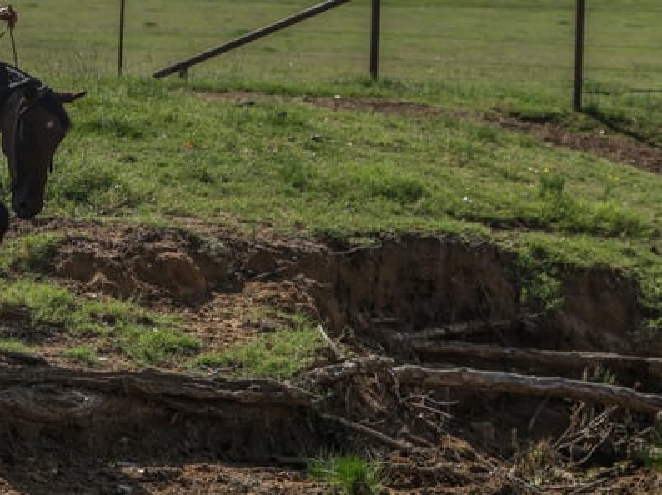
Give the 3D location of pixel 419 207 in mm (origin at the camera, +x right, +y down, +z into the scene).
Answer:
(729, -332, 14226)

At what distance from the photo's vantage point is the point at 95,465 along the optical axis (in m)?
9.83

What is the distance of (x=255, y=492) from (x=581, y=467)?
3207 mm

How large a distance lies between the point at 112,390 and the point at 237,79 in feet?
30.7

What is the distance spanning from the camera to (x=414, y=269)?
13.4 m

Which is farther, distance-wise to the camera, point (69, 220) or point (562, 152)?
point (562, 152)

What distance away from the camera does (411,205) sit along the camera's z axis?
14253 mm

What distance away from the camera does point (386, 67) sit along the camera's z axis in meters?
26.6

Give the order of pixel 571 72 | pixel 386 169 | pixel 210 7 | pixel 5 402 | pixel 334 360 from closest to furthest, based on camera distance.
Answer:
pixel 5 402 < pixel 334 360 < pixel 386 169 < pixel 571 72 < pixel 210 7

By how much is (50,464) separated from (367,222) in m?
4.57

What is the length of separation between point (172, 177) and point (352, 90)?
5.25m

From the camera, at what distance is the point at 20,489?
30.2 ft

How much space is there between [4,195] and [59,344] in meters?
2.15

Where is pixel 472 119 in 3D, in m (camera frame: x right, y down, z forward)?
(1.49, -1.35, 18.09)

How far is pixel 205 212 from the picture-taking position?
13.3 m

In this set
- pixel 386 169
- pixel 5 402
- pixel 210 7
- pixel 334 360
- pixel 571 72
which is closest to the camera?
pixel 5 402

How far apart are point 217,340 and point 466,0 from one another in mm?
34190

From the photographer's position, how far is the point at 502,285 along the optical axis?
44.3 feet

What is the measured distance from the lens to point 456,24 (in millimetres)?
37845

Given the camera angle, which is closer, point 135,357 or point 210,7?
point 135,357

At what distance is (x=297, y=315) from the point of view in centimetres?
1215

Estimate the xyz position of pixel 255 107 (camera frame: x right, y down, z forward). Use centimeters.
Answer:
(-74, -138, 1681)
